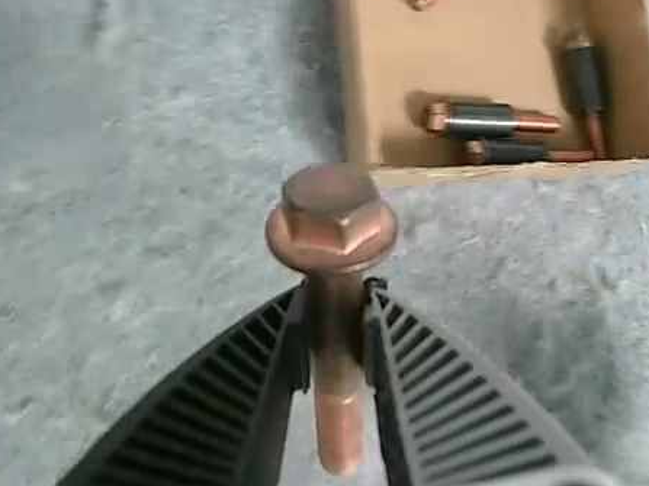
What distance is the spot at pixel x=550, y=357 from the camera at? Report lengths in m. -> 0.333 m or so.
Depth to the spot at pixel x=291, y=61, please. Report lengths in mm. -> Maybe 334 mm.
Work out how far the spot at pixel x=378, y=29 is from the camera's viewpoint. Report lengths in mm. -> Estimated at 339 mm.
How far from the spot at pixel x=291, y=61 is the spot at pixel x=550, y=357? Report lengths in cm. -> They're about 20.2 cm apart.
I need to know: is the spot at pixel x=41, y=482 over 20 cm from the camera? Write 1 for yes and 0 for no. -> 1
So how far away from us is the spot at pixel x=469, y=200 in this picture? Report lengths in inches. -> It's roughly 13.3 in from the lens.
